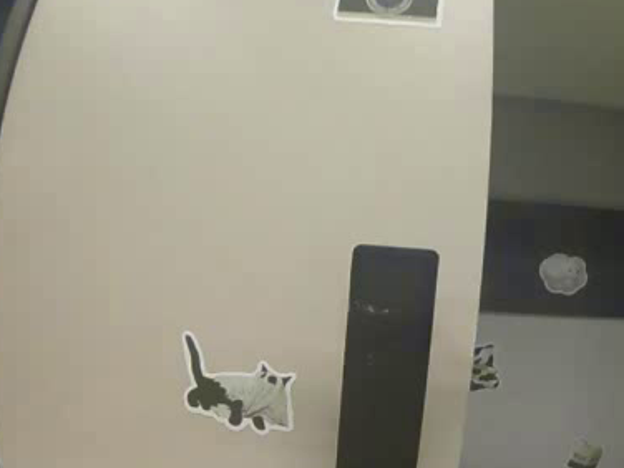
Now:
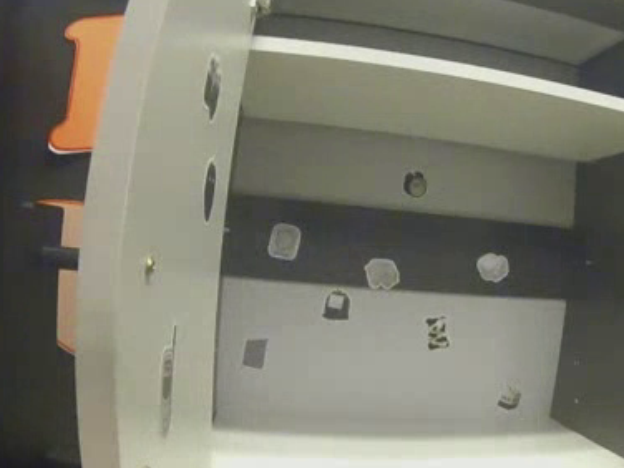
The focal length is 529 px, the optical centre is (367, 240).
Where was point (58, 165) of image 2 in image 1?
hidden
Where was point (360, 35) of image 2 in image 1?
out of view
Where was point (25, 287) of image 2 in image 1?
hidden
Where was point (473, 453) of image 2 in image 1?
out of view
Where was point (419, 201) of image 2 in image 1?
hidden
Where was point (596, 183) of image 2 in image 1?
out of view
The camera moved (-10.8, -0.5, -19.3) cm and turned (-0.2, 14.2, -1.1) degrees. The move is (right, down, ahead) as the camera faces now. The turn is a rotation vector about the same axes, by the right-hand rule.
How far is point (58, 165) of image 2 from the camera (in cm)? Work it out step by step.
Match in image 1: hidden, so can't triangulate
Depth ≈ 80.9 cm
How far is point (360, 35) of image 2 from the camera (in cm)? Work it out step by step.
Match in image 1: out of view, so can't triangulate
Depth ≈ 64.9 cm
